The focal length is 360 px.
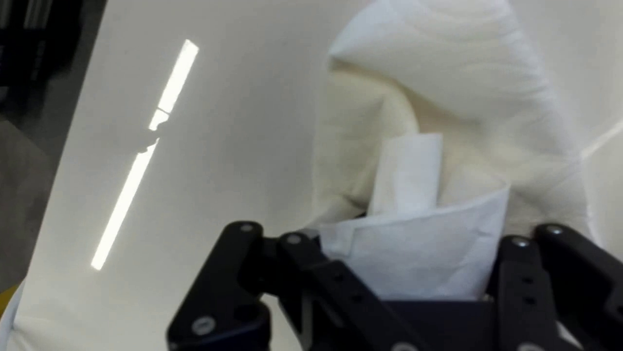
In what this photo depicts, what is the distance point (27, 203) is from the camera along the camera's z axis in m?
1.611

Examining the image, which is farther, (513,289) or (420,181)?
(420,181)

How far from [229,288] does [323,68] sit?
8.7cm

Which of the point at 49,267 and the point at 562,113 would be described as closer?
the point at 562,113

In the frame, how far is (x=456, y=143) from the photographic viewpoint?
0.133 m

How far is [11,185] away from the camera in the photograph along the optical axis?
1606 millimetres

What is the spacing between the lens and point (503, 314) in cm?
7.9

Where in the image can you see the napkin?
(452, 97)

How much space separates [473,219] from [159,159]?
0.487 ft

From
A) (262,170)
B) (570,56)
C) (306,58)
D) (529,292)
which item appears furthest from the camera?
(262,170)

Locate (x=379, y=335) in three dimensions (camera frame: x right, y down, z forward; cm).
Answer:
(1.3, 3.2, 7.2)

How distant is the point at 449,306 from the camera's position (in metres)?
0.093

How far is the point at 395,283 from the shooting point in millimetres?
112

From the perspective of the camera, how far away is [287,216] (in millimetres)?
172

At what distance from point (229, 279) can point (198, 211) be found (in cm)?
9.6

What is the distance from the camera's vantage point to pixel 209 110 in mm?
164

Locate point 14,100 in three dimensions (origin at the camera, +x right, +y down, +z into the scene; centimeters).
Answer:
(-21.2, -5.5, 25.4)

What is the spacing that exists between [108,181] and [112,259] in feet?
0.185
